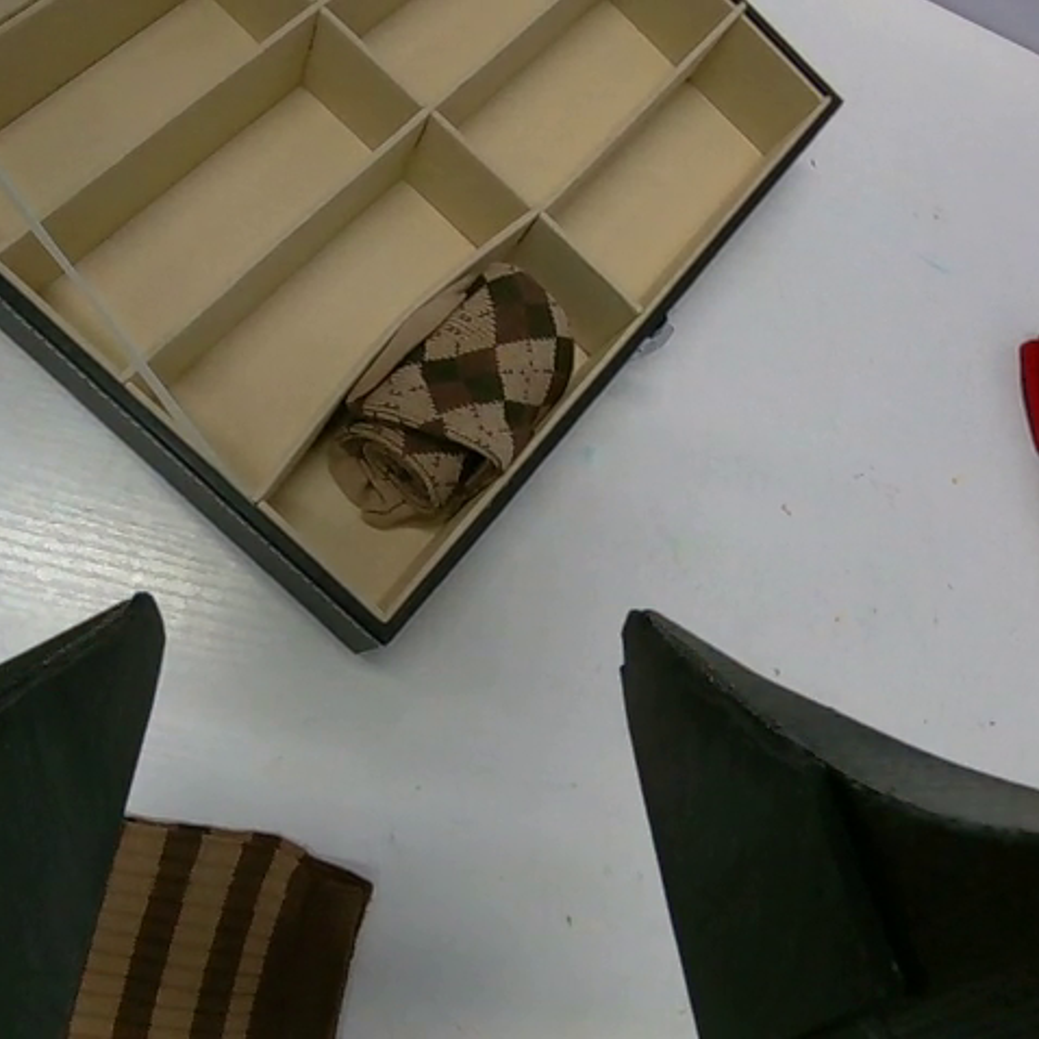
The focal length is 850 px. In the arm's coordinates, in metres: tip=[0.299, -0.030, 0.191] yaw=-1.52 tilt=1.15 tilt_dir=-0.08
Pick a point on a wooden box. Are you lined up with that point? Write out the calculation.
Wooden box: pixel (255, 179)
Where the gripper would land, going straight down: (264, 684)
Error right in the picture ≈ -0.019 m
Error up in the picture ≈ 0.202 m
Picture right, in the arm's axes = (cos(yaw), sin(yaw)) = (cos(-1.52), sin(-1.52)) = (0.051, -0.999)
Picture up, in the arm's axes = (-sin(yaw), cos(yaw)) = (0.999, 0.051)
Move = error right × picture right + error up × picture up = -0.019 × (0.051, -0.999) + 0.202 × (0.999, 0.051) = (0.201, 0.029) m
Goal = tip + move = (0.299, -0.030) + (0.201, 0.029) = (0.500, -0.001) m
Length of the move = √(0.201² + 0.029²) = 0.203 m
Lined up (within 0.02 m)? 0.203 ≥ 0.02, so no
